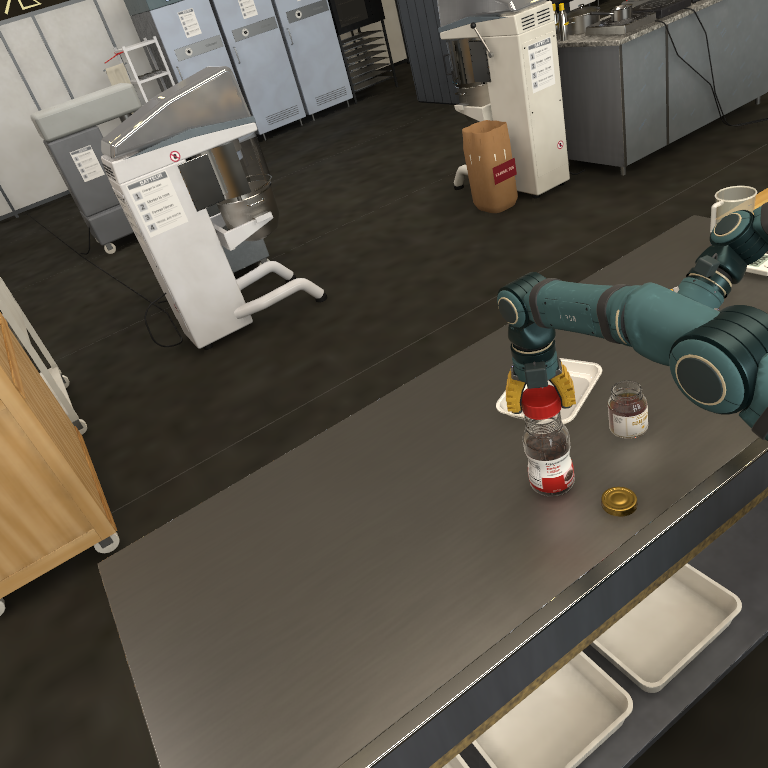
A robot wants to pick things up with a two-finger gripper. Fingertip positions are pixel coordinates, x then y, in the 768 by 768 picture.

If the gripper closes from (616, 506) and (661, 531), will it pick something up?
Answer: No

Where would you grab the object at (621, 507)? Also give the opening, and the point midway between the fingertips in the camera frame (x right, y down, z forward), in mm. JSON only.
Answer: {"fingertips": [[595, 503], [643, 503]], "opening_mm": 78, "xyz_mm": [402, 204, 1123]}

